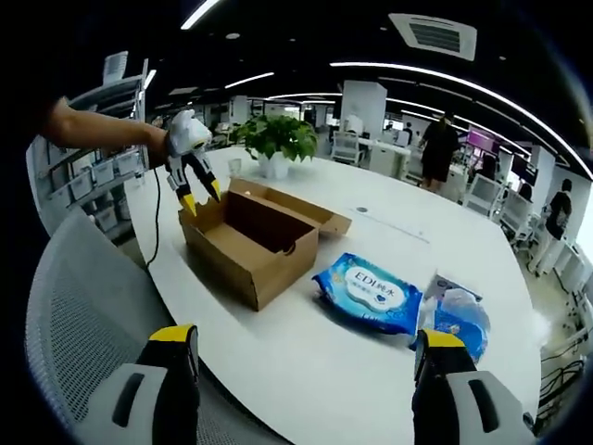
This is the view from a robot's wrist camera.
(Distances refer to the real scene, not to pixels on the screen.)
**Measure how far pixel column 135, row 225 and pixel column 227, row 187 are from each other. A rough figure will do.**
404 mm.

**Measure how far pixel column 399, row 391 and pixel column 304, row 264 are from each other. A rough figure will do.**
269 mm.

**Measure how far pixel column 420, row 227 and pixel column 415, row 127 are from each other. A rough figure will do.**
6130 mm.

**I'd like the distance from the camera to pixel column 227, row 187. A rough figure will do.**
749 mm.

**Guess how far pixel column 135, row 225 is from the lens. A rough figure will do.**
482 mm.

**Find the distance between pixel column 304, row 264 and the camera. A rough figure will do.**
355 mm.

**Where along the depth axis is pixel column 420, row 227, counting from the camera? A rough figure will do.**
565 mm.

